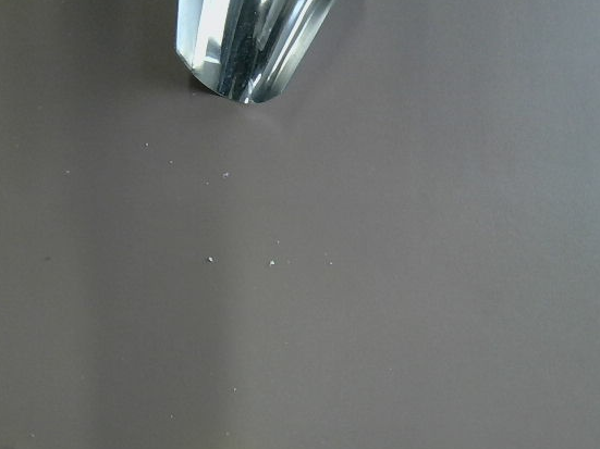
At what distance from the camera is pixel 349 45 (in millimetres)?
311

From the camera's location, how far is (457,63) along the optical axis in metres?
0.309

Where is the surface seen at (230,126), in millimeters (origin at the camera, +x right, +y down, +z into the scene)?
(-44, -62, 318)

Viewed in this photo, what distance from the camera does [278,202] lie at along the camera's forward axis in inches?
12.63

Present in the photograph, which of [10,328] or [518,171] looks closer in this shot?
[518,171]

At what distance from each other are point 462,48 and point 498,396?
0.222 meters

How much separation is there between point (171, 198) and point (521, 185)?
22.1 centimetres

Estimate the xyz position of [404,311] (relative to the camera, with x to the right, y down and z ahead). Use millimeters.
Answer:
(67, 56, 322)

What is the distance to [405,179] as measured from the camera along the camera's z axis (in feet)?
1.038

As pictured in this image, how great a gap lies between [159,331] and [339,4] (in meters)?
0.236

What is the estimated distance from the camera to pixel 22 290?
33.2 cm

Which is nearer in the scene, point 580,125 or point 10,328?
point 580,125

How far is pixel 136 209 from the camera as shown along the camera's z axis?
12.78 inches

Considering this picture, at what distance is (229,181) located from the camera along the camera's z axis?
1.053ft

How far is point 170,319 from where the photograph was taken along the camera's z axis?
329 mm

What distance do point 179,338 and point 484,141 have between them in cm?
23.2

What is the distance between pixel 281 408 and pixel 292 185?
14.6 centimetres

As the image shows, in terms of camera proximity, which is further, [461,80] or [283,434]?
[283,434]

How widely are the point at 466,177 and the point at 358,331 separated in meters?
0.119

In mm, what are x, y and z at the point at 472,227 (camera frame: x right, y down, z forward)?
(109, 2, 317)

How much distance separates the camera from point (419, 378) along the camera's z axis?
0.325 metres
